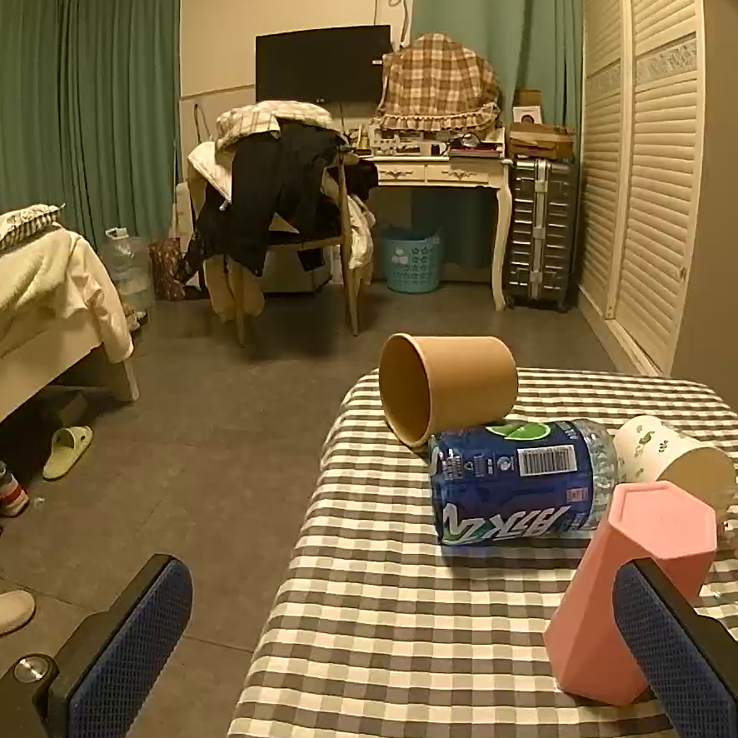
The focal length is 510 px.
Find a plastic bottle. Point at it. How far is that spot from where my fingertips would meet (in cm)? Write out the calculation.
Where the fingertips would meet: pixel (401, 547), depth ≈ 13.1 cm
Plastic bottle: pixel (501, 481), depth ≈ 28.1 cm
Ahead = object depth - fingertip depth = 28.1 - 13.1 = 15.0 cm
Right of the fingertips ≈ 5.6 cm
Down from the fingertips ≈ 0.3 cm
Distance = √(ahead² + right² + down²) = √(15.0² + 5.6² + 0.3²) = 16.0 cm
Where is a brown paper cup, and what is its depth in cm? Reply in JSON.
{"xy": [436, 383], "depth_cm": 36.9}
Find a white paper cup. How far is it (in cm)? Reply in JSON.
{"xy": [650, 451], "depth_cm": 30.3}
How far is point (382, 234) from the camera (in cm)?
256.1
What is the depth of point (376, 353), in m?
1.909
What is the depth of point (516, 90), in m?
2.229
